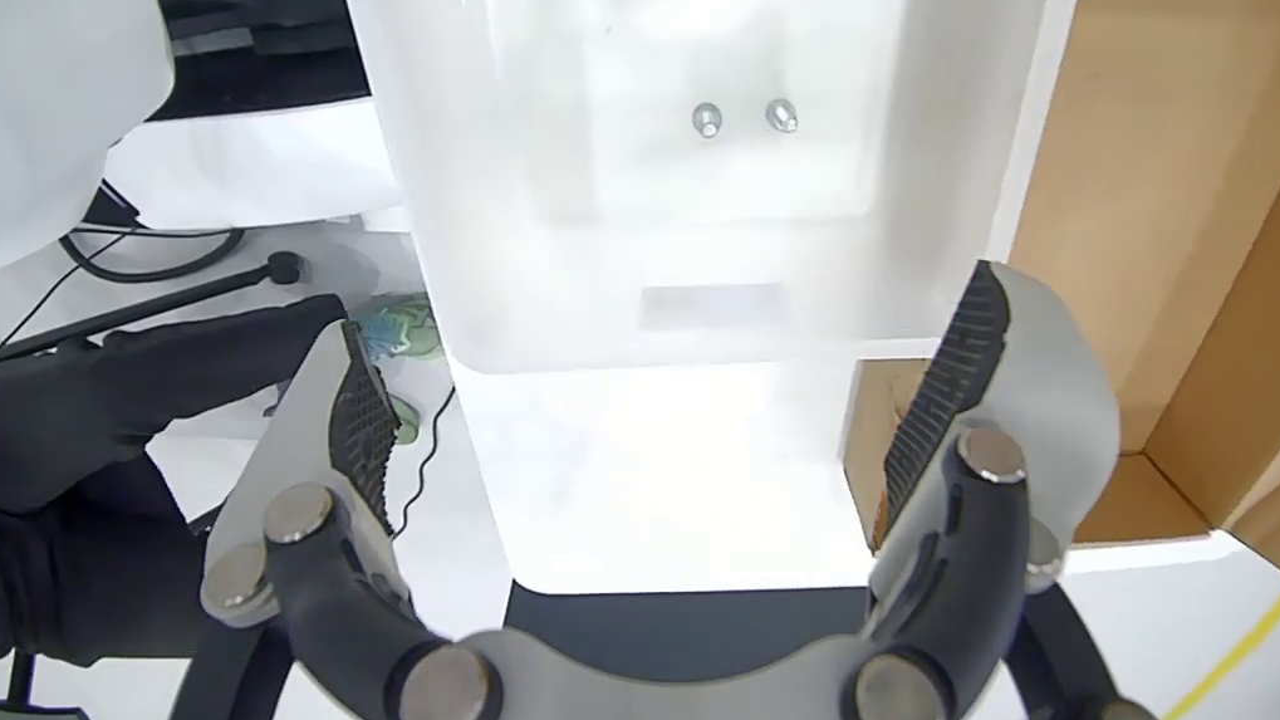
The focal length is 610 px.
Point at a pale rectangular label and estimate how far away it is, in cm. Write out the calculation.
Location: (710, 304)
Endpoints: (641, 309), (785, 307)
Apparent span = sqrt((785 - 641)^2 + (309 - 307)^2) = 144 px
Physical span ≈ 5.9 cm
Depth = focal length * physical span / apparent span = 610 * 5.9 / 144 = 25.0 cm
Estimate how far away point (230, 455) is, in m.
1.30
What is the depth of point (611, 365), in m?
0.22
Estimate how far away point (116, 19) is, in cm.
25.9
